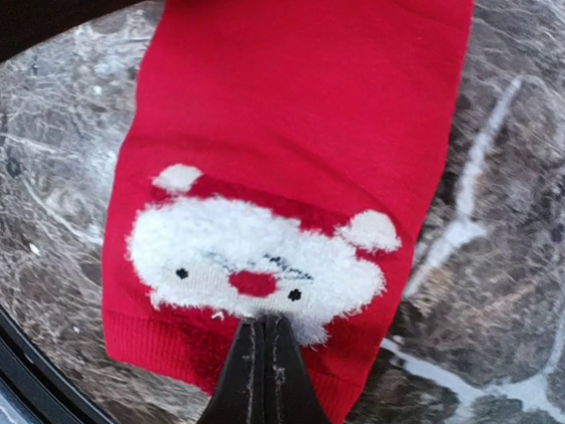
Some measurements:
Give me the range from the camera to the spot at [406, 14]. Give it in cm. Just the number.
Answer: 7.3
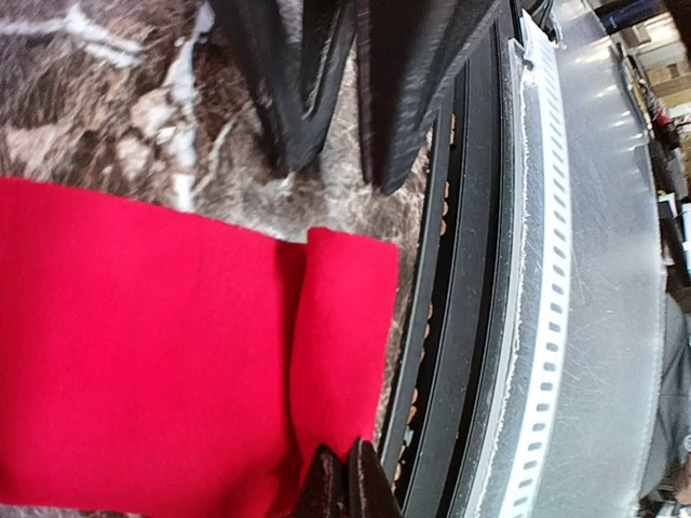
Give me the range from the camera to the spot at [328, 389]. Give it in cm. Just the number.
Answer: 8.5
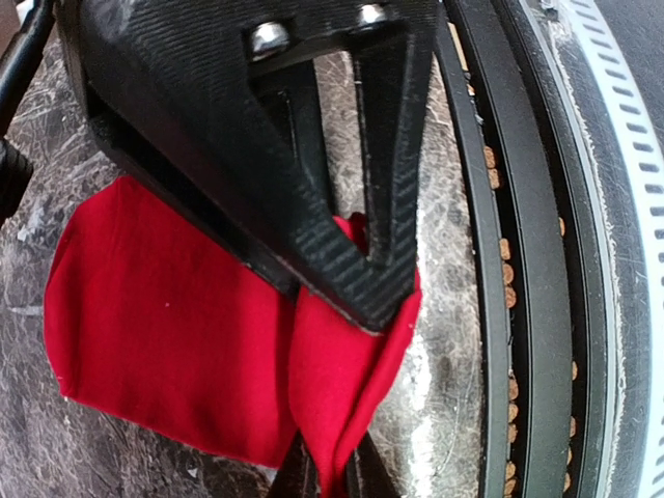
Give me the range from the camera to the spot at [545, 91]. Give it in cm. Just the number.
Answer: 12.7
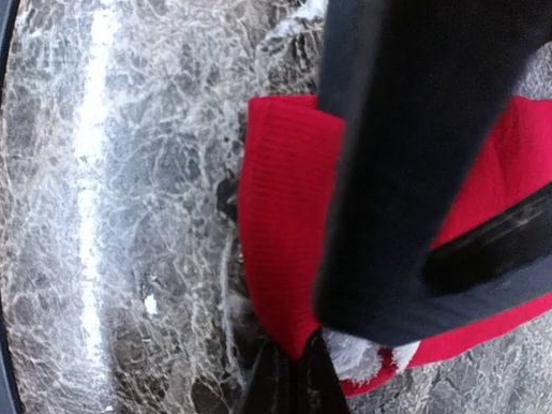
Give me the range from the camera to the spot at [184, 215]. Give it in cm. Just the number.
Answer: 8.4
